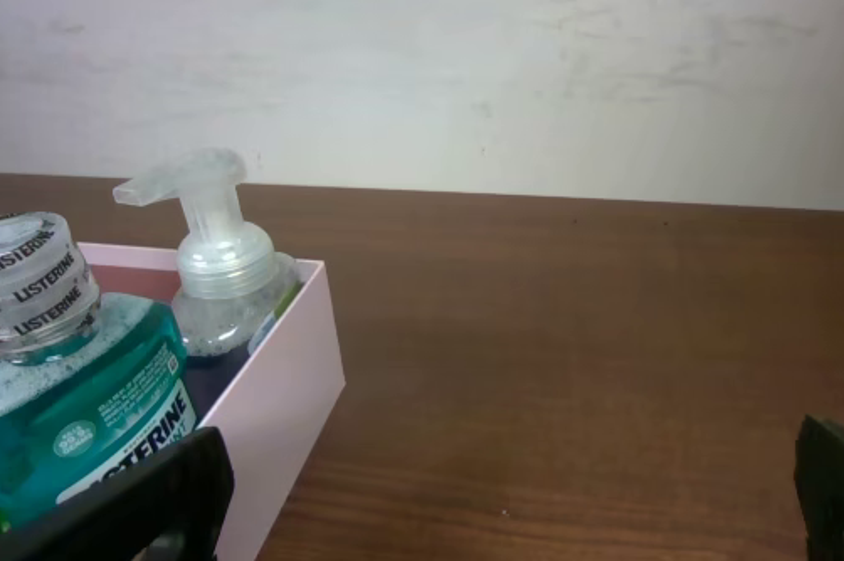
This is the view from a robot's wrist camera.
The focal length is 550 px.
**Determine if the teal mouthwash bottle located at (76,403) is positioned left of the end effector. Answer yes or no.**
yes

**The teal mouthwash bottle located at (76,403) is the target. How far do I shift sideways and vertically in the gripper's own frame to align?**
left 129 millimeters and down 40 millimeters

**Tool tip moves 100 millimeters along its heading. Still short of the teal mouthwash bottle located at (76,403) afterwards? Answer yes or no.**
no

